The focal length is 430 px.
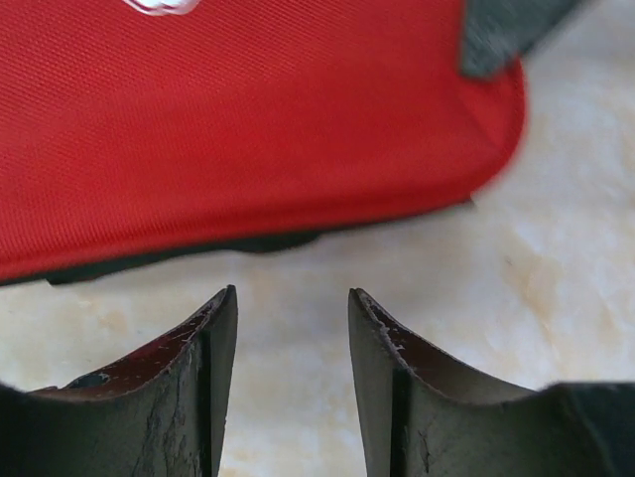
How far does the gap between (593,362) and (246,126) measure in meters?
0.256

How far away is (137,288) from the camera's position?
0.230 m

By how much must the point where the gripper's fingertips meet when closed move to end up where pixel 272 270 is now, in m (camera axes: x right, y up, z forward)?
(-0.017, 0.003, 0.093)

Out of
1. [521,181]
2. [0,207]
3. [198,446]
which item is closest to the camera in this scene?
[198,446]

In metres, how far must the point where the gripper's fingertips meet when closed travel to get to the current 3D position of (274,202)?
0.043

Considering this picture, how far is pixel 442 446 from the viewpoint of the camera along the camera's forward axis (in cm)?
6.1

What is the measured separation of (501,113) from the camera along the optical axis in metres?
0.158

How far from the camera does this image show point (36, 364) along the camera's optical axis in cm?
22.1

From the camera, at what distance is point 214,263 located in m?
0.237

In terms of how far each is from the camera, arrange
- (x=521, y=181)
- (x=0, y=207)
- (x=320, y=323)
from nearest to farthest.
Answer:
(x=0, y=207), (x=320, y=323), (x=521, y=181)

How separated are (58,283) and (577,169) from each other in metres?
0.313

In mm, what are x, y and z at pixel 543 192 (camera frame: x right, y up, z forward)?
(139, 28, 268)

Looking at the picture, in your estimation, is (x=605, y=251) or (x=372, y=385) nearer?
(x=372, y=385)

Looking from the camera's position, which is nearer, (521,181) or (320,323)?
(320,323)

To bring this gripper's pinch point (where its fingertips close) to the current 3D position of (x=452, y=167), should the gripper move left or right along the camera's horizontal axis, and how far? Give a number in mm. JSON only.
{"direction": "right", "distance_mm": 57}

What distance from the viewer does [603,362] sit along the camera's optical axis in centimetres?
27.2

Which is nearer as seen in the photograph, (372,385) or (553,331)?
(372,385)

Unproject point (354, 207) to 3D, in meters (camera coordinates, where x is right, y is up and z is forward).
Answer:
(0.014, 0.012, 0.170)

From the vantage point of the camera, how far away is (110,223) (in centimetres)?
16.7

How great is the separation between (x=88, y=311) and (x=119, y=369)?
0.169m

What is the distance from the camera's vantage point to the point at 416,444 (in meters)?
0.074

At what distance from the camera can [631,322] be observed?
27.6cm

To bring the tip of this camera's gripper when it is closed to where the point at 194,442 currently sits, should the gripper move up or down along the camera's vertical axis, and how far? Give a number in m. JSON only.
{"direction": "down", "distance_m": 0.024}

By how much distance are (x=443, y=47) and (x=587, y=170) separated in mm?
166

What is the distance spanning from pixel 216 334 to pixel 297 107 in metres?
0.094

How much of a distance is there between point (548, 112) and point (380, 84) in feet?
0.522

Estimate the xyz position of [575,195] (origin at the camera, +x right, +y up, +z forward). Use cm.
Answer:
(16.1, 2.7, 27.1)
